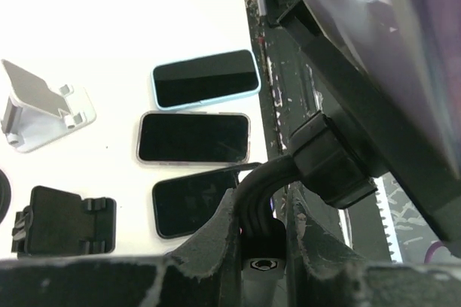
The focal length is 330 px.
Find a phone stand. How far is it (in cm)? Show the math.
Pixel: (49, 111)
Edges: (25, 70), (57, 139)
Span in pixels = sqrt((57 - 25)^2 + (139 - 70)^2) = 76 px
True span: about 9.5 cm
Distance from the camera = focal length * true span / span in pixels = 330 * 9.5 / 76 = 41.2 cm
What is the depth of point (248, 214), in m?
0.104
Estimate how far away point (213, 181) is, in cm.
42.4
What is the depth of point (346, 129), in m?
0.082
